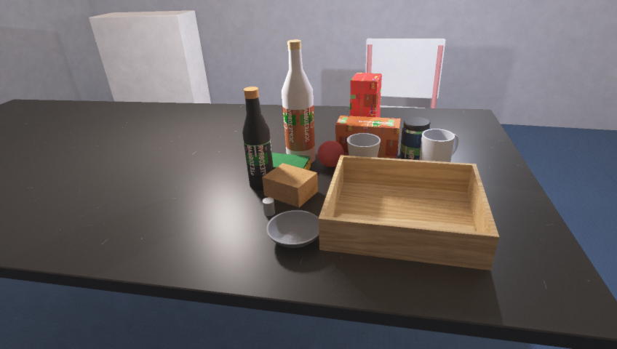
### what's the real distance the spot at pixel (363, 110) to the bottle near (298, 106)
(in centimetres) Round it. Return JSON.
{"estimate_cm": 19}

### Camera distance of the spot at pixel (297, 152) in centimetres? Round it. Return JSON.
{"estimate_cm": 96}

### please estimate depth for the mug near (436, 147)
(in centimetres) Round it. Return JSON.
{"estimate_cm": 87}

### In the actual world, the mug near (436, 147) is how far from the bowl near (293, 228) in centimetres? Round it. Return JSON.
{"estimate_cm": 39}

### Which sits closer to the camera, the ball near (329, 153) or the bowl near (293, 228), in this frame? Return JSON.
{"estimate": "bowl"}

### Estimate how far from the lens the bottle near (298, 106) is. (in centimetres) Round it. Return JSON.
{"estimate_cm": 90}

